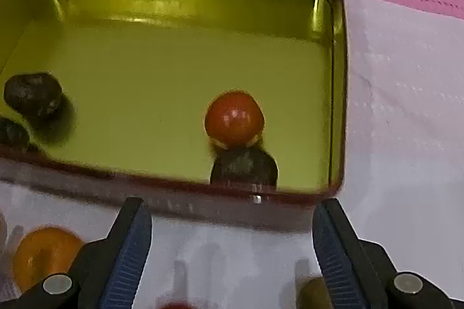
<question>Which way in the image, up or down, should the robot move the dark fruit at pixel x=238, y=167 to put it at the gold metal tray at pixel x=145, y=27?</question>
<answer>up</answer>
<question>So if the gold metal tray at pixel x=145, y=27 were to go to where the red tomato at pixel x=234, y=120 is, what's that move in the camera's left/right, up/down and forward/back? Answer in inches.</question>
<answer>right 2.5, down 2.5, back 2.9</answer>
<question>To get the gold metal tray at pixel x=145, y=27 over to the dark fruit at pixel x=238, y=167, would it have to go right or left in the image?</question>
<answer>right</answer>
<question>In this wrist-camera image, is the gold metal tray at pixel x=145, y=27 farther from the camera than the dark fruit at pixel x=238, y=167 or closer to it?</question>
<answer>farther</answer>
